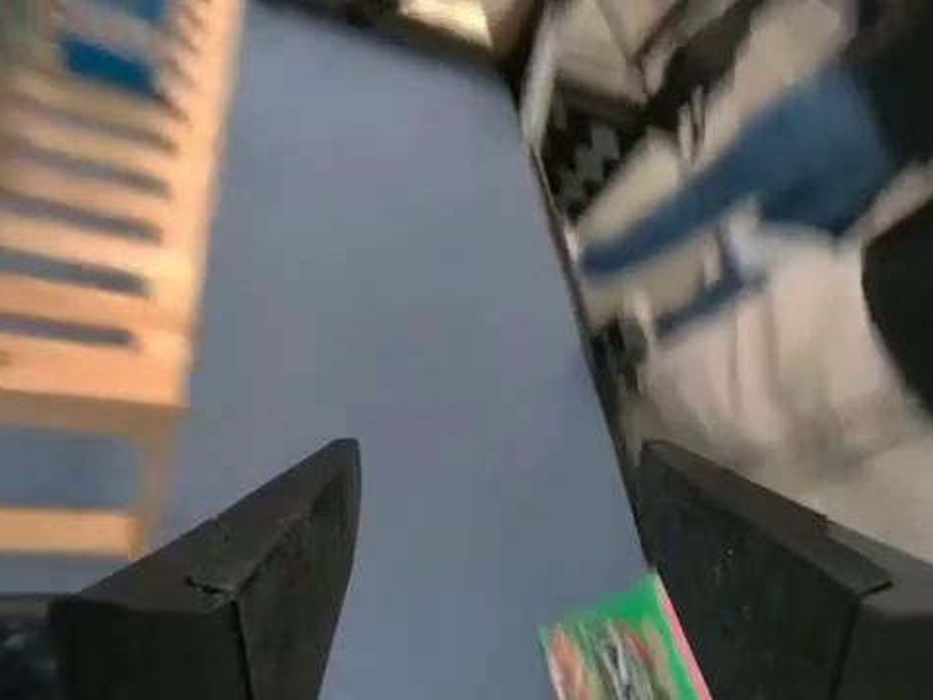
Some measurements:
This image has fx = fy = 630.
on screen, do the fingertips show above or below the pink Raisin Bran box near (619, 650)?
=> Above.
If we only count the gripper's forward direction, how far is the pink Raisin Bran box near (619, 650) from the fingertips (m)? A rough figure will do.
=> Around 0.16 meters.
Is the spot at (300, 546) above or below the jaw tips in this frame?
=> Below.
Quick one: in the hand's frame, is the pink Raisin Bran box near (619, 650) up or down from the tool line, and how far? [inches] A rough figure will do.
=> Down 8 inches.
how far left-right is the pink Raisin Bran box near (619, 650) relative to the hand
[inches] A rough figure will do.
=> Right 3 inches.
